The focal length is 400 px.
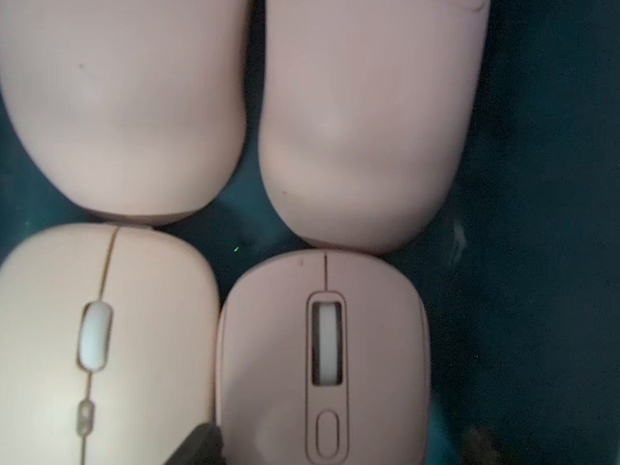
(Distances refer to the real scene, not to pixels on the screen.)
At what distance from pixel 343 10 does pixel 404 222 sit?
0.051 meters

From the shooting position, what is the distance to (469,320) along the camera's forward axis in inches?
4.96

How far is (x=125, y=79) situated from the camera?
0.092m

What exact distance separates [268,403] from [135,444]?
33 mm

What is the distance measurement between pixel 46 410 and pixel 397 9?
4.68 inches

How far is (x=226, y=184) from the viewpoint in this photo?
0.129m

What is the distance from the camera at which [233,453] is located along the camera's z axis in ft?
0.307

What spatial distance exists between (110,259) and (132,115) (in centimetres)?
3.4

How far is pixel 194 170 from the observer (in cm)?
10.8

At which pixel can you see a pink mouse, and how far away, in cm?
(322, 356), 9.3 cm

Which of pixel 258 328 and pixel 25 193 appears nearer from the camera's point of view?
pixel 258 328

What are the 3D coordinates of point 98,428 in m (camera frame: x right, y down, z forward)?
(-0.049, 0.043, 0.098)

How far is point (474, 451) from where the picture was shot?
89 millimetres

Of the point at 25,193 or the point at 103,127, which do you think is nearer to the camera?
the point at 103,127

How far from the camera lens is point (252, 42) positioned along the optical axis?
0.386 ft

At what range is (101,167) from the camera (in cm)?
10.1

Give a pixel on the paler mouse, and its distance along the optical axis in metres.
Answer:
(87, 369), 0.099 metres

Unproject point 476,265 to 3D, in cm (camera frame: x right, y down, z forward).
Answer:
(5.4, 1.0, 12.4)
